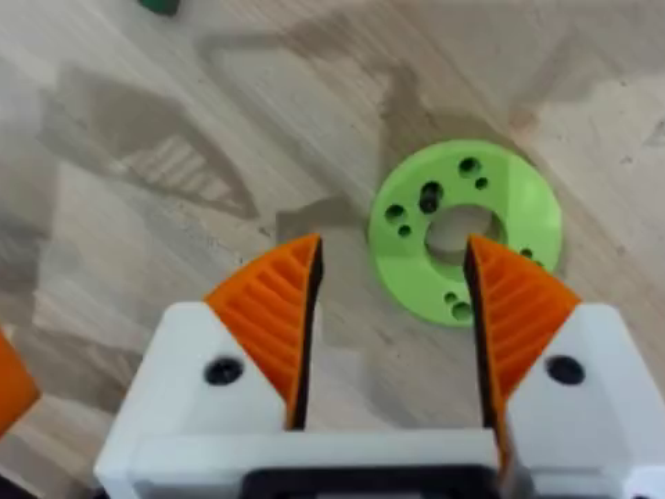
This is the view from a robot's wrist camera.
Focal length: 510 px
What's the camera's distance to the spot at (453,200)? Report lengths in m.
Roughly 0.226 metres
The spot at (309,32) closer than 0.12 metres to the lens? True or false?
False
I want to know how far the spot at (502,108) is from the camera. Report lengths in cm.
Roughly 22.5 centimetres
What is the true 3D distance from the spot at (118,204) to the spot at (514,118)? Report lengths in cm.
Roughly 19.7 centimetres
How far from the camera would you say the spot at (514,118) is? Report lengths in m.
Roughly 0.226 metres
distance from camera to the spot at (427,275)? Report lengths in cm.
Roughly 24.1 centimetres
